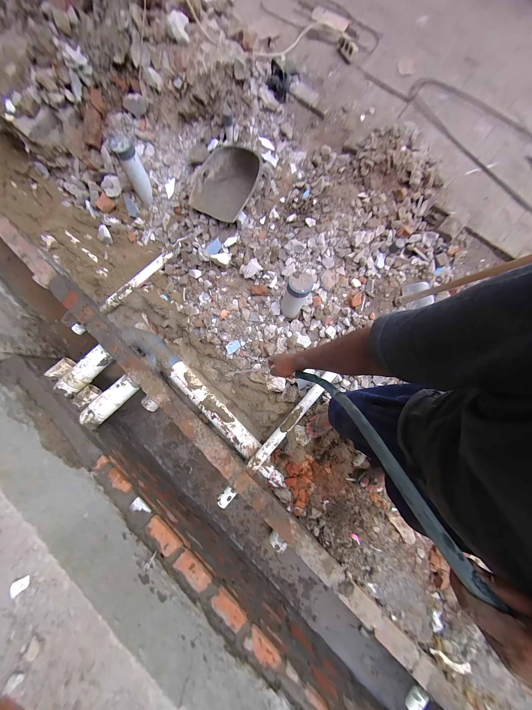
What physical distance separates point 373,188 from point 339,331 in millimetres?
849

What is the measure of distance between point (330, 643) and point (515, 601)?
181.8 centimetres

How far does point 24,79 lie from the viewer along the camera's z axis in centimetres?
139.0

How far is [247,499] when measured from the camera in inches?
44.26

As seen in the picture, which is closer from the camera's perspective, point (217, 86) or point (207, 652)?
point (207, 652)

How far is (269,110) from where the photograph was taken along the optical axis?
4.890 feet

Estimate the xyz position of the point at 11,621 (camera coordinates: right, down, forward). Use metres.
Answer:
(-0.770, 0.806, 0.679)

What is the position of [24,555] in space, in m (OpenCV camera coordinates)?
(-0.767, 0.636, 0.712)

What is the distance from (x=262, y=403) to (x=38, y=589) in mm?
1000

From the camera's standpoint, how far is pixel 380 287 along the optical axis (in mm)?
1282

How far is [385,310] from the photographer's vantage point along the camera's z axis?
125.7 cm

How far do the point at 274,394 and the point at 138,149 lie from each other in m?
1.75

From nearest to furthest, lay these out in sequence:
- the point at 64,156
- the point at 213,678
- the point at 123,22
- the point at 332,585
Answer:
the point at 213,678
the point at 332,585
the point at 123,22
the point at 64,156

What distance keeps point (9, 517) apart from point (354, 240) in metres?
1.86

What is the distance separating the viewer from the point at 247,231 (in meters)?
1.33

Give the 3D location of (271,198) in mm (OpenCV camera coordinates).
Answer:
(35, -1006, 1444)

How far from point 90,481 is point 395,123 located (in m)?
2.60

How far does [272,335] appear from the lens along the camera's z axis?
131.1 cm

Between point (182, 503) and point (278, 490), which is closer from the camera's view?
point (278, 490)

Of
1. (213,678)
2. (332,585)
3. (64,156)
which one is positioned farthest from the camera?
(64,156)

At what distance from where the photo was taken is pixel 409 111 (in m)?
1.39

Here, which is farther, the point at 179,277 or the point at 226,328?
the point at 179,277

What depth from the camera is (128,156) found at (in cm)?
127.6
